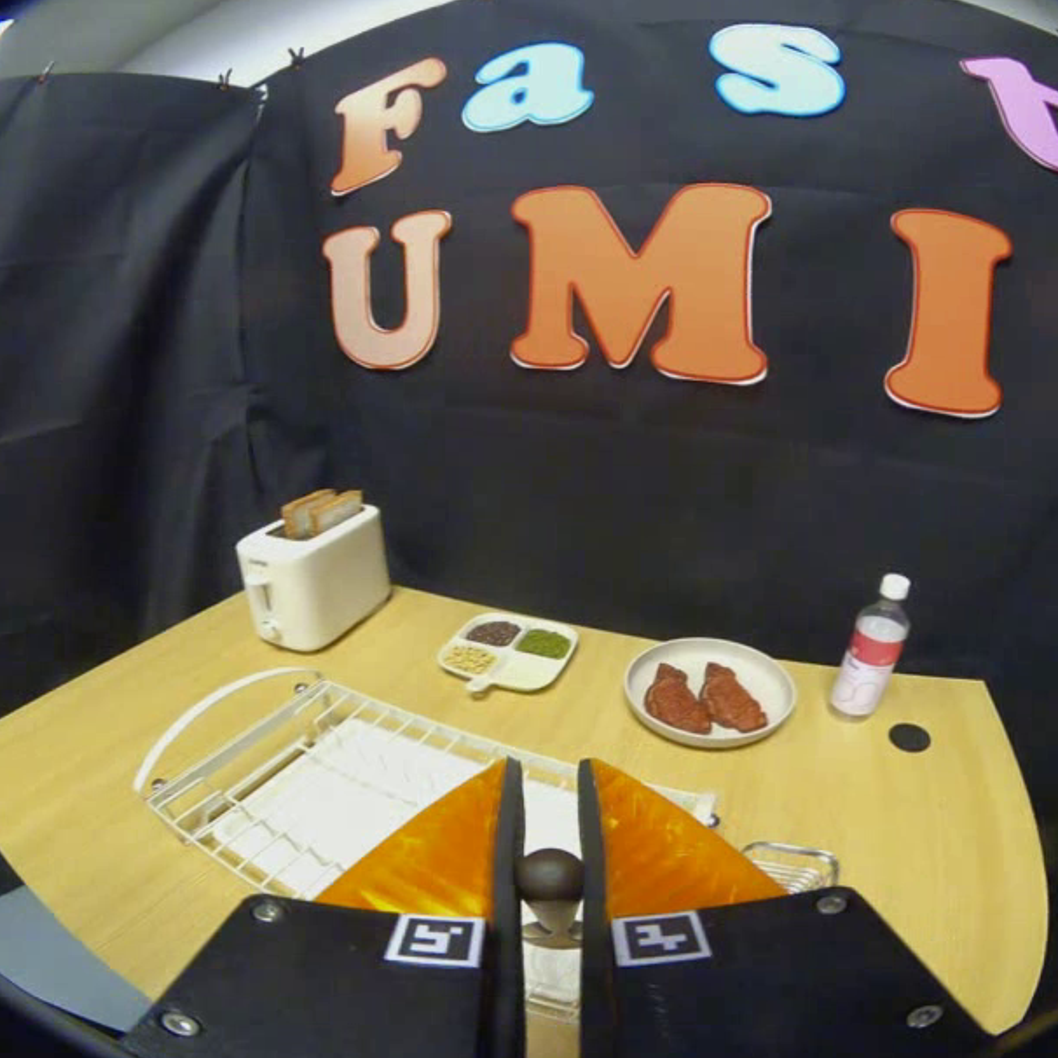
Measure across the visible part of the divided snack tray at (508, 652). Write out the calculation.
Actual span ≈ 16.4 cm
Edge pixels: (439, 652), (575, 652)
Span in pixels = 575 − 439 = 136 px
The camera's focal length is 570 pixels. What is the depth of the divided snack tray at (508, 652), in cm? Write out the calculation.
Depth = focal length × actual span / span in pixels = 570 × 16.4 / 136 = 68.7 cm
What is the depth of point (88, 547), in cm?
79.9
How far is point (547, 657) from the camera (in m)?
0.66
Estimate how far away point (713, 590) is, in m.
0.74
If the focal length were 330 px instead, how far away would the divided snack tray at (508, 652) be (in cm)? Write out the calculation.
Depth = focal length × actual span / span in pixels = 330 × 16.4 / 136 = 39.8 cm
